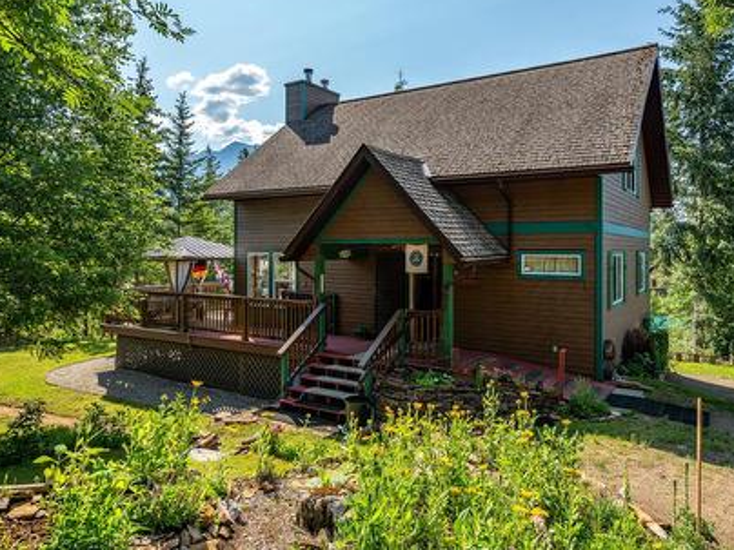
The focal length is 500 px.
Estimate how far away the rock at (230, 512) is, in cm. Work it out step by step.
Edges: (217, 511), (242, 511)
True size: about 23.7 cm
Size in pixels = 242 - 217 = 25 px
Distance from the camera = focal length * true size / size in pixels = 500 * 23.7 / 25 = 474.0 cm
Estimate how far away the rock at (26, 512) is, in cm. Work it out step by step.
Edges: (7, 516), (40, 507)
True size: about 30.1 cm
Size in pixels = sqrt((40 - 7)^2 + (516 - 507)^2) = 34 px
Distance from the camera = focal length * true size / size in pixels = 500 * 30.1 / 34 = 442.6 cm
